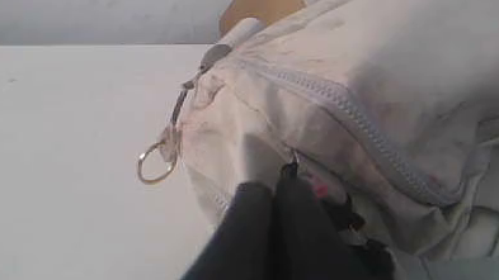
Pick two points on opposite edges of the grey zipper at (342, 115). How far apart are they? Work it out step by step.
Real size ≈ 12.8 cm
Edges: (277, 66), (456, 202)
Apparent size = √((456 − 277)² + (202 − 66)²) = 225 px
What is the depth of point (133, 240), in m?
0.44
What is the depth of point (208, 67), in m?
0.38
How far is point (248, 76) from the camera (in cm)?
33.8
